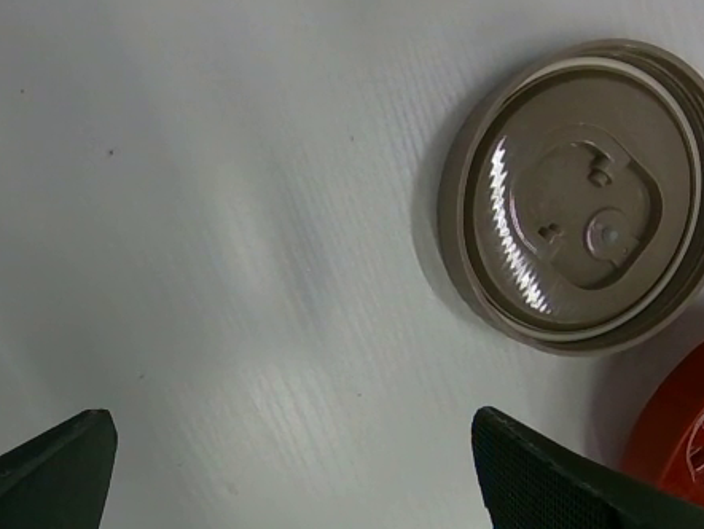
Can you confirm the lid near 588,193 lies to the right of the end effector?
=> Yes
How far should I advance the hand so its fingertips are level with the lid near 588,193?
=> Approx. 12.0 cm.
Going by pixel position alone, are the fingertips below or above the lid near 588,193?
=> Below.
